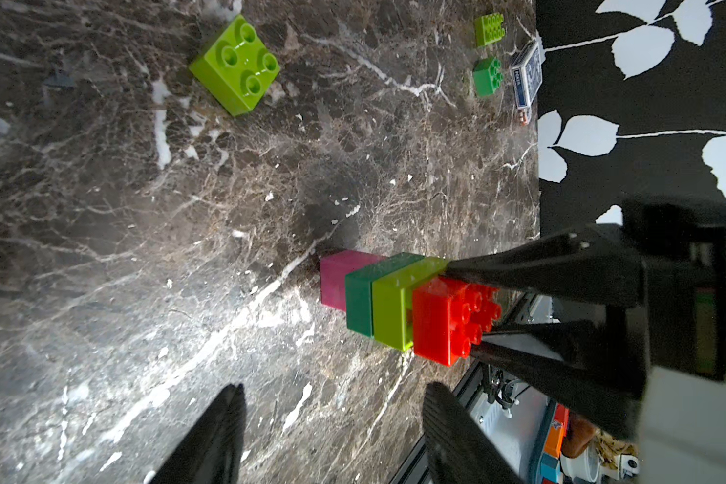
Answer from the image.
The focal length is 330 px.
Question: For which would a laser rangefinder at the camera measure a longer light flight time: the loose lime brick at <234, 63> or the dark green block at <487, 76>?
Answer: the dark green block

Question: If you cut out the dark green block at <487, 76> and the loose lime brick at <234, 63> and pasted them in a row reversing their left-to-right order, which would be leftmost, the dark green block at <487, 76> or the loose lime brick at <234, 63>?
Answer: the dark green block

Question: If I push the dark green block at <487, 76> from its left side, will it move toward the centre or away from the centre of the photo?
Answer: away from the centre

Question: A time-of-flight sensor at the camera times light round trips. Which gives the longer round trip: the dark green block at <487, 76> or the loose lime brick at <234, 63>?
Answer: the dark green block

